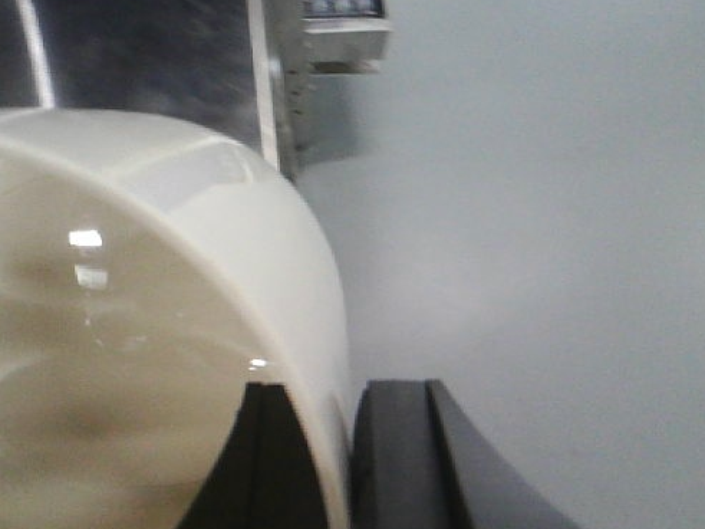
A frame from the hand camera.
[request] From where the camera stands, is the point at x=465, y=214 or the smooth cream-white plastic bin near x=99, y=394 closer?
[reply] the smooth cream-white plastic bin near x=99, y=394
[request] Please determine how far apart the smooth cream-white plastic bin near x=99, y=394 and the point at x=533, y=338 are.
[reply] 107.1 cm
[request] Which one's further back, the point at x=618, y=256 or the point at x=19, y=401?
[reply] the point at x=618, y=256
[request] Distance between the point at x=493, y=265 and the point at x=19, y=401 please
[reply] 110.6 cm
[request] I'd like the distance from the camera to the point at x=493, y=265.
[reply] 122.7 cm
